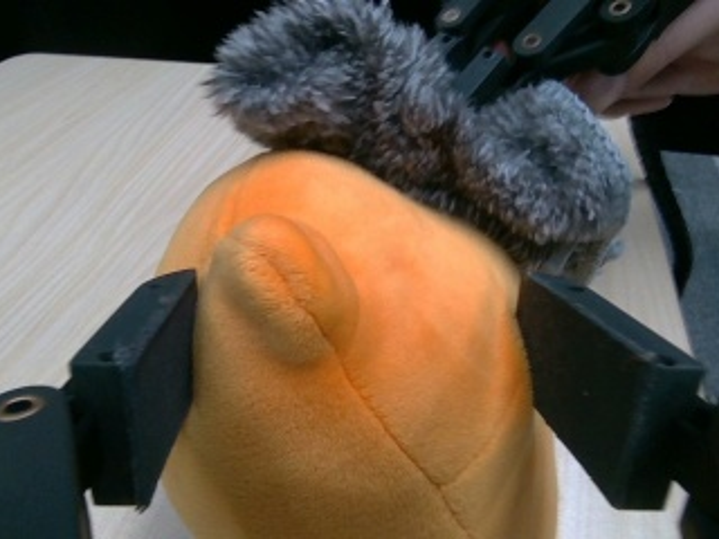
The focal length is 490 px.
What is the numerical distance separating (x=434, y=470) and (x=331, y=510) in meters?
0.018

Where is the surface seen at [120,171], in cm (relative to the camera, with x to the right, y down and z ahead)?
(-16.5, -6.7, 32.1)

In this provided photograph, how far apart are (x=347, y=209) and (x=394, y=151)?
0.151ft

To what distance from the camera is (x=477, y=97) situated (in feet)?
0.451

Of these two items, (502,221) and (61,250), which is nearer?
(502,221)

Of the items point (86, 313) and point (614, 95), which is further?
point (86, 313)

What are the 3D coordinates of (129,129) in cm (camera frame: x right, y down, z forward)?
(-18.0, -11.0, 36.5)

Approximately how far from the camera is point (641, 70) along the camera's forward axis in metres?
0.173

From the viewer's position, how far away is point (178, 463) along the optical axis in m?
0.087

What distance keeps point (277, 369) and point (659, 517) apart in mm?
154

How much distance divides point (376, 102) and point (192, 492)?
9.5 centimetres

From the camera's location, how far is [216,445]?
0.269 ft

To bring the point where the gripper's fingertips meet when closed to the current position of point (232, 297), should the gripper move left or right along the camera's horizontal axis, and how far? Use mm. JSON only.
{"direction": "left", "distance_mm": 20}

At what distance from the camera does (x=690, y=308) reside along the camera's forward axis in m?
1.086

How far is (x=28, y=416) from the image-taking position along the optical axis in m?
0.057

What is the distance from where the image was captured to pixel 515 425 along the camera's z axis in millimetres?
88

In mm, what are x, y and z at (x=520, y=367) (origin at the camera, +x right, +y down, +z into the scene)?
(29, 18, 91)

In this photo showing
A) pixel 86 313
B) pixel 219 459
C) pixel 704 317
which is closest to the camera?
pixel 219 459

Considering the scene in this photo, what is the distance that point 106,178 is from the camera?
315mm

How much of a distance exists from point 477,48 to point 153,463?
0.156 meters

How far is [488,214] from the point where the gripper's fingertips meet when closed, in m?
0.047

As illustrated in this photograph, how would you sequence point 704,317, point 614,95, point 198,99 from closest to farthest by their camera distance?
point 614,95, point 198,99, point 704,317

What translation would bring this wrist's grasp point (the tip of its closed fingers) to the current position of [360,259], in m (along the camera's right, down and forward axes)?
(0.001, -0.009, -0.031)

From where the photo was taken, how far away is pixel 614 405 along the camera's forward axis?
2.81 inches

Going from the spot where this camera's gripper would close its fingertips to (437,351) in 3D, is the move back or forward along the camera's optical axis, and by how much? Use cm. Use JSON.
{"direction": "back", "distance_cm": 3.2}

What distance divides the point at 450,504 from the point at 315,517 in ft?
0.071

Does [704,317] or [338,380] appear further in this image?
[704,317]
